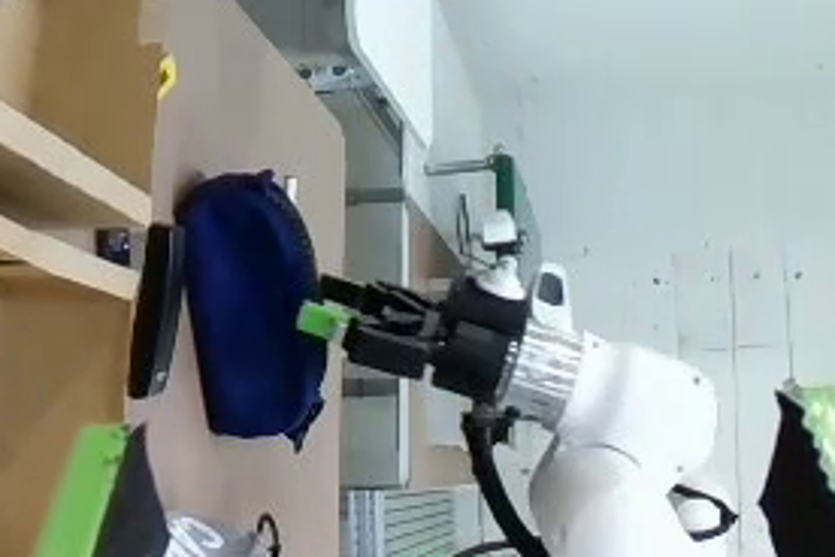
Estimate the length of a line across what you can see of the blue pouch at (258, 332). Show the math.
Actual size: about 21.7 cm
Opposite edges: (238, 172), (271, 434)
Size in the image = sqrt((271 - 238)^2 + (434 - 172)^2) = 264 px
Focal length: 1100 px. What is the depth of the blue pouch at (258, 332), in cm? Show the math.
Depth = focal length * actual size / size in the image = 1100 * 21.7 / 264 = 90.4 cm
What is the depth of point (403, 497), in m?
2.192
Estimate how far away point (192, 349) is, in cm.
84.1
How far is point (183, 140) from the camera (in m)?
0.840
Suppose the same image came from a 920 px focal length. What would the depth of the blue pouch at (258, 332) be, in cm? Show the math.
Depth = focal length * actual size / size in the image = 920 * 21.7 / 264 = 75.6 cm
